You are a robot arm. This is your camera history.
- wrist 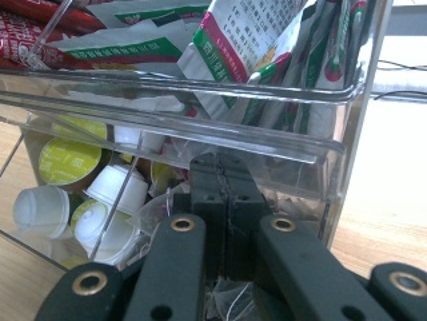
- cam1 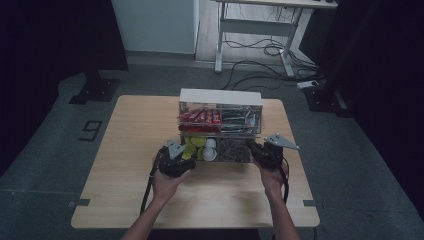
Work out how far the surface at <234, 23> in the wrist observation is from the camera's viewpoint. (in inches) 4.5 inches from the camera.
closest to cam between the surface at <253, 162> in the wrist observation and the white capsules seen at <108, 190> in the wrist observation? The surface at <253, 162> in the wrist observation, it seems.
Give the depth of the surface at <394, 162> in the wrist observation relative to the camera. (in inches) I'd estimate 13.2 inches.
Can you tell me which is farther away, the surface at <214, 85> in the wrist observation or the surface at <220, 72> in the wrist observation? The surface at <220, 72> in the wrist observation is the farther one.
